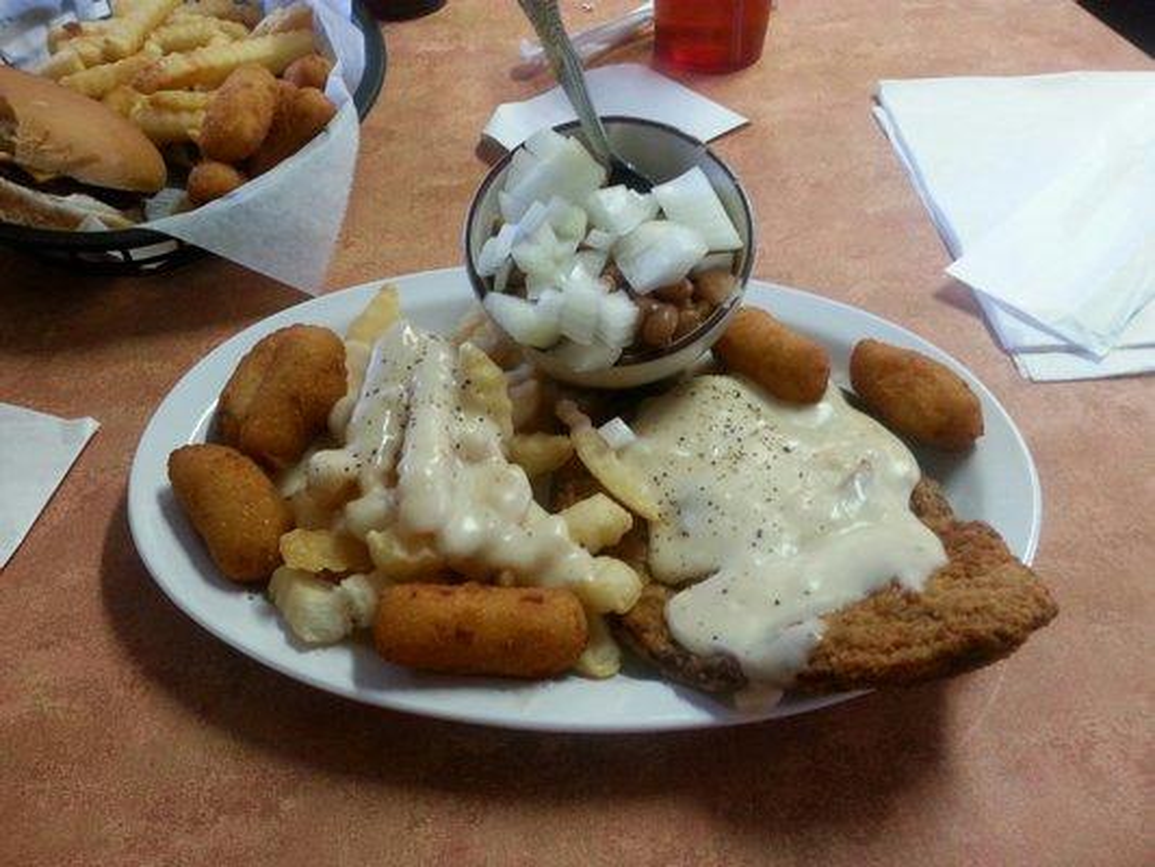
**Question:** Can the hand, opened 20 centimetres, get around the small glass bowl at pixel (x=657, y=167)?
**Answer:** yep

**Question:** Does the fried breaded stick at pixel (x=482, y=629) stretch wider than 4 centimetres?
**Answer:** nope

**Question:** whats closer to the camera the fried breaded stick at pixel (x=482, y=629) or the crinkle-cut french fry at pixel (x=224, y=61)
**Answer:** the fried breaded stick

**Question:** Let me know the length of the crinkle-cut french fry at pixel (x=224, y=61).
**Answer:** around 8.2 centimetres

